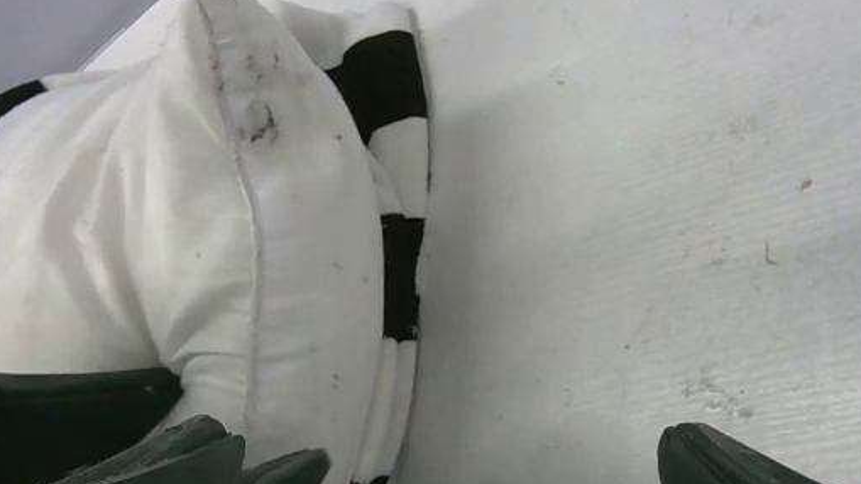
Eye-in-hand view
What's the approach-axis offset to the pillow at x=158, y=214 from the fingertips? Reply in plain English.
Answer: The pillow at x=158, y=214 lies ahead of the gripper tips, along the gripper axis, by 14.8 centimetres.
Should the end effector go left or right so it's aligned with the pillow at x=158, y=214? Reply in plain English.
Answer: With the gripper as reference, the pillow at x=158, y=214 sits to the left.
